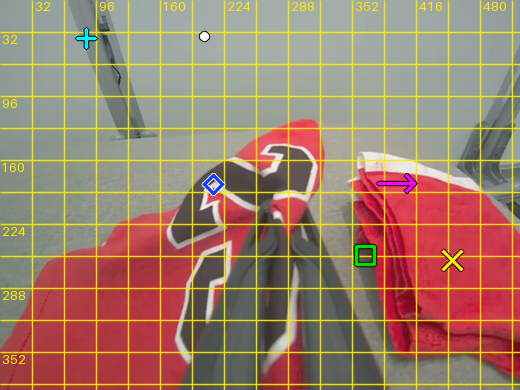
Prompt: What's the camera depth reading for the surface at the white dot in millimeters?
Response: Around 595mm

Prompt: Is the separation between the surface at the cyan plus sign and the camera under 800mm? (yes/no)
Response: Yes

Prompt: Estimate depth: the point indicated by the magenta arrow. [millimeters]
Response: Around 214mm

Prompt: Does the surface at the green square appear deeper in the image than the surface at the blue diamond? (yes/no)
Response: Yes

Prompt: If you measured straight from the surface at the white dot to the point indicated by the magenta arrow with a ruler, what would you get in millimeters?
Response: Around 571mm

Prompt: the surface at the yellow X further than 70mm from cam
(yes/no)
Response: Yes

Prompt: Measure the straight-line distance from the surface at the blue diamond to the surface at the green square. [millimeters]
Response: Around 154mm

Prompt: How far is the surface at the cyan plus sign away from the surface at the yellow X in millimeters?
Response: Around 741mm

